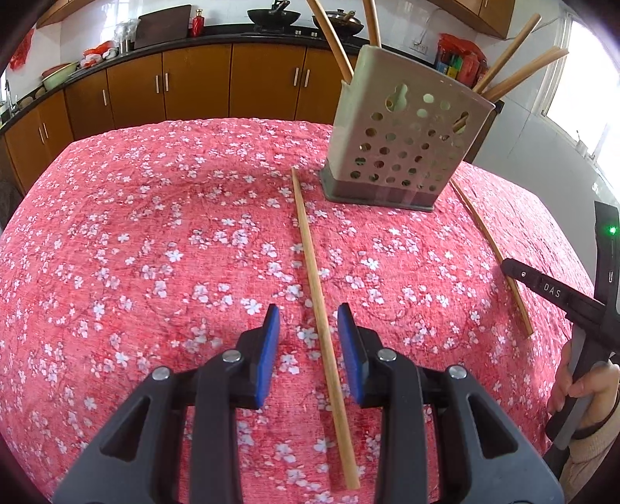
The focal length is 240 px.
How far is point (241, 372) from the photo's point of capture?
0.230 ft

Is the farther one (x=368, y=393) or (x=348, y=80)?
(x=348, y=80)

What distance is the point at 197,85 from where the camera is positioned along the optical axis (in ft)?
3.063

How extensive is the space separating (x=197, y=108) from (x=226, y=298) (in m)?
1.356

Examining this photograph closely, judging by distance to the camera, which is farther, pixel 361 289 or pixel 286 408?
pixel 361 289

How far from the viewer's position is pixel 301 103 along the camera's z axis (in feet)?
3.793

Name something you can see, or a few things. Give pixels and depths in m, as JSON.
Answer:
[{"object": "grey perforated utensil holder", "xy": [403, 151], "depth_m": 0.183}, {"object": "red floral tablecloth", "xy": [155, 233], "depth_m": 0.162}, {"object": "wooden chopstick", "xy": [314, 271], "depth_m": 0.162}]

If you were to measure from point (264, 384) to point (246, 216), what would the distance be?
14.4cm

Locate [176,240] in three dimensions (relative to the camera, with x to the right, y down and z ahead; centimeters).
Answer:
(-10.1, -1.0, 16.2)

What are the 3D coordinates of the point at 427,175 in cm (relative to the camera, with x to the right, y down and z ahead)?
(11.8, -7.7, 20.7)

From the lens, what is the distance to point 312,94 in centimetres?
112.0

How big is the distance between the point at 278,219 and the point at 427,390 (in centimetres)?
16.3

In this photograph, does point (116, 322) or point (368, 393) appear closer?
point (368, 393)

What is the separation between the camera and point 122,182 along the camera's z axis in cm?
19.3

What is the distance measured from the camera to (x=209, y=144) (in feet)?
0.833

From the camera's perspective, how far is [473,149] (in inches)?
59.15

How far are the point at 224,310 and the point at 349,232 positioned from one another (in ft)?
0.387

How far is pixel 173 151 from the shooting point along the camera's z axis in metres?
0.236
